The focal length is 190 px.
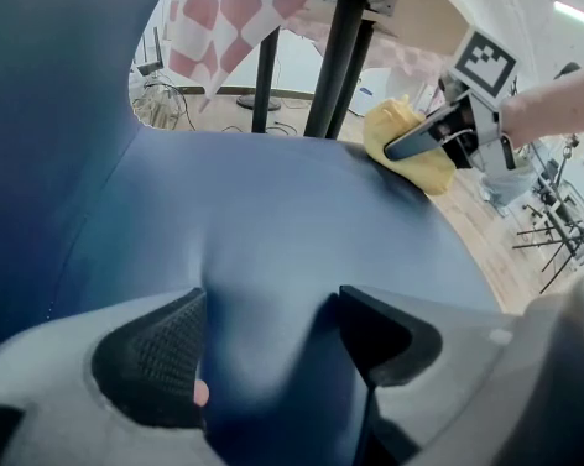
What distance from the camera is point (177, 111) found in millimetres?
834

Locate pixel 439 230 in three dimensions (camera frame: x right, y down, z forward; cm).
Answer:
(17.3, 0.3, 19.2)

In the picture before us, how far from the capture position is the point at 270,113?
1.393 meters

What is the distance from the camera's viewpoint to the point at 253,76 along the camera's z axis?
4.674ft

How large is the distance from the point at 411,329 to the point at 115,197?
0.688 feet

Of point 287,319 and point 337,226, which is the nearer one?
point 287,319

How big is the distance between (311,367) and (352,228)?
0.369ft

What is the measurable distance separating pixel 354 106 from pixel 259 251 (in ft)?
7.767

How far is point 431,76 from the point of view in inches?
24.04

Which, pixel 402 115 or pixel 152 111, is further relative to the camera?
pixel 152 111

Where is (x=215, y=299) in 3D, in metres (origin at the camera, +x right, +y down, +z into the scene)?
(-0.045, 0.042, 0.108)

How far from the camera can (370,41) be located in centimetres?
58.6

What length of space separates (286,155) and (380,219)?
12.8 cm

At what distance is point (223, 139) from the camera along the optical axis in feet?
0.669

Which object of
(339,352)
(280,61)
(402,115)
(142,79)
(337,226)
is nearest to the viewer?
(339,352)

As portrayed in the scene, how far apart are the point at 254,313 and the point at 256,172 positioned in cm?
13.2

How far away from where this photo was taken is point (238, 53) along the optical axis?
8.85 inches

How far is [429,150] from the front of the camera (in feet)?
0.598

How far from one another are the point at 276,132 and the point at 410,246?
1.269 metres

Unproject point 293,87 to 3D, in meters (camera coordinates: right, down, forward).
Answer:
(0.046, -1.604, 1.682)

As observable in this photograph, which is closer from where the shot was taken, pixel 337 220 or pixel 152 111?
pixel 337 220

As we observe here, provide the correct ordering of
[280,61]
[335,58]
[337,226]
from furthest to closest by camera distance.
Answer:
[280,61]
[335,58]
[337,226]

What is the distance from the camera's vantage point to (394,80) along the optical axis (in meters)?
1.669
